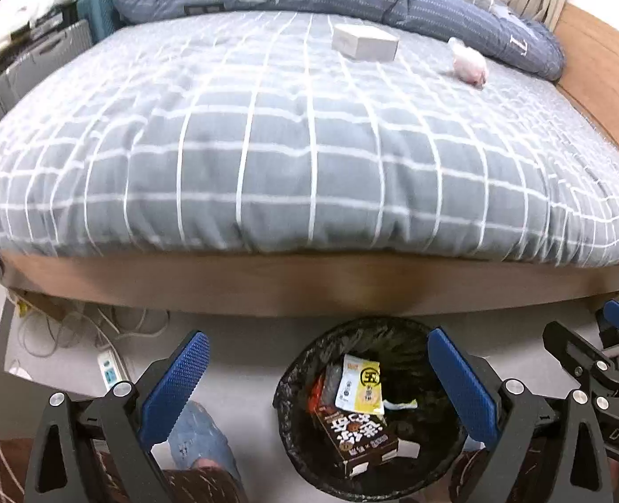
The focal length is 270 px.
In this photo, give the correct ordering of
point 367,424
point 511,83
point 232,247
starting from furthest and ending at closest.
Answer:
point 511,83
point 367,424
point 232,247

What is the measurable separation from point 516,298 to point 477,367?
16.86 inches

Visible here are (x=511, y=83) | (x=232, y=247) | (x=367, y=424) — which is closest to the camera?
(x=232, y=247)

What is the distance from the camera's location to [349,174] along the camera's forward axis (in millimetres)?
180

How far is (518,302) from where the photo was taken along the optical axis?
390 mm

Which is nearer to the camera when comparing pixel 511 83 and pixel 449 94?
pixel 449 94

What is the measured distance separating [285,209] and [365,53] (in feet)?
0.950

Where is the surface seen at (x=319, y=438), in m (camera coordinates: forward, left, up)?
(0.378, -0.015, -0.311)

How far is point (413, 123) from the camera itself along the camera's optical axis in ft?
0.654

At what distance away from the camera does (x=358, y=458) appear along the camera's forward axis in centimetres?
31.3

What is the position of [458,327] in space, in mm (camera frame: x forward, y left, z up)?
(656, -412, -208)

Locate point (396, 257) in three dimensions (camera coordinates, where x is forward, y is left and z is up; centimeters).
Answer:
(24.9, -8.2, -0.5)

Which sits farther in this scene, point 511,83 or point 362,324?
point 511,83

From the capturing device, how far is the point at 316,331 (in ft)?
2.071

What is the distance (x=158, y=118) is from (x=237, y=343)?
1.750 ft

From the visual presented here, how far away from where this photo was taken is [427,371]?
38.9 cm

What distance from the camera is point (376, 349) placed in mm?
456

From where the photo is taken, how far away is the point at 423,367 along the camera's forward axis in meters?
0.397

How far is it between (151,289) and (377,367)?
41.7 cm

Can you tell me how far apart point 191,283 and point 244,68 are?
24.7 centimetres

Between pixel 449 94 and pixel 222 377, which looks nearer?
pixel 449 94

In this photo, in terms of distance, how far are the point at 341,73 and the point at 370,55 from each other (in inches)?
3.59

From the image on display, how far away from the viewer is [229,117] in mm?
182
